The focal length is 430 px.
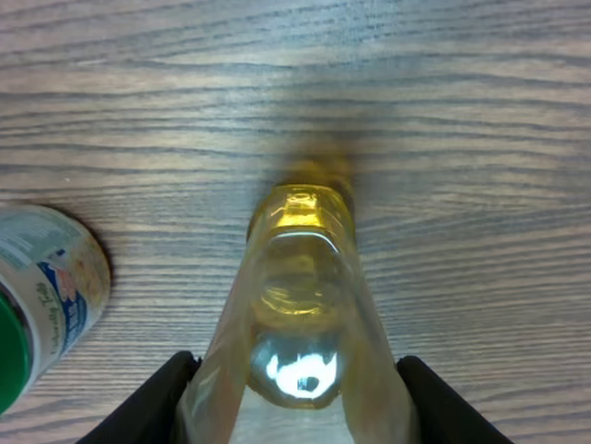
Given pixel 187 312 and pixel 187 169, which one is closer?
pixel 187 169

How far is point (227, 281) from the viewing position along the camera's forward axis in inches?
7.93

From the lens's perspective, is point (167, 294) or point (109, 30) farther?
point (167, 294)

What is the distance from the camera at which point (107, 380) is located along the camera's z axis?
22.2 cm

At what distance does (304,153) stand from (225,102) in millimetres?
39

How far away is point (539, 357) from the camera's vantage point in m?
0.202

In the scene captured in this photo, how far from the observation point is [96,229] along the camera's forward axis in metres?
0.198

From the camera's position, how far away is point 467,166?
0.585 ft

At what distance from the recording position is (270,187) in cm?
18.7

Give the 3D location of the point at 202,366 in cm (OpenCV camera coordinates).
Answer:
(-1.9, 3.0, 8.9)

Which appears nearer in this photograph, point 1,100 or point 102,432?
point 102,432

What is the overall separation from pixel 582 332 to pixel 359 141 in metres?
0.140

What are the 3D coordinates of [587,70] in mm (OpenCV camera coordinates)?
(116, -60, 164)

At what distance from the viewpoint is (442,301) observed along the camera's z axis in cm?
19.7

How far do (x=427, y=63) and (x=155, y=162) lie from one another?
0.121 metres

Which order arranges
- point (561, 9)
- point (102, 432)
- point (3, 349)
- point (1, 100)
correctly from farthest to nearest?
point (1, 100), point (561, 9), point (3, 349), point (102, 432)

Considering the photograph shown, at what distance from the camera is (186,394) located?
0.082 metres

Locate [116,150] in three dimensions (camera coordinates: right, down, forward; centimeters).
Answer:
(-7.8, -3.1, 18.7)

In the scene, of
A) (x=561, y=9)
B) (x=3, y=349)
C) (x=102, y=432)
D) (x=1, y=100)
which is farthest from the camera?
(x=1, y=100)

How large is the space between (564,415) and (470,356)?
61mm

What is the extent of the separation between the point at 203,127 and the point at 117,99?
0.123 feet

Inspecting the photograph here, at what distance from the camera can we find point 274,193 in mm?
186

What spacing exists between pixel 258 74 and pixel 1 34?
107 mm
